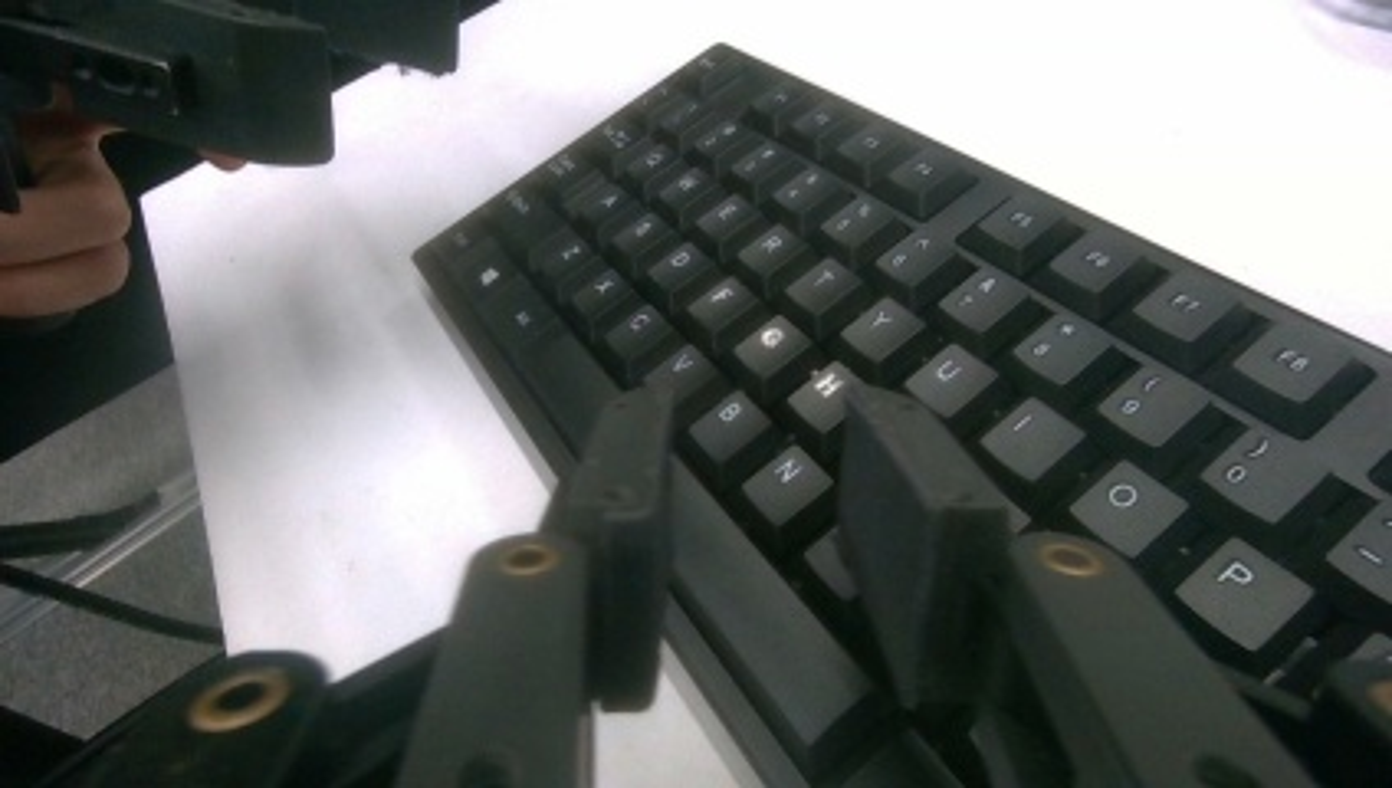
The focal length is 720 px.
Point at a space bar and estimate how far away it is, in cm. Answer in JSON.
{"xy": [815, 697], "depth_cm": 11.4}
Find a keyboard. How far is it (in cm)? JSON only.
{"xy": [756, 254], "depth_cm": 17.5}
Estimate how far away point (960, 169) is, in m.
0.171
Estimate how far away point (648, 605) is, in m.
0.070
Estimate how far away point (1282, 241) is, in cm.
16.3
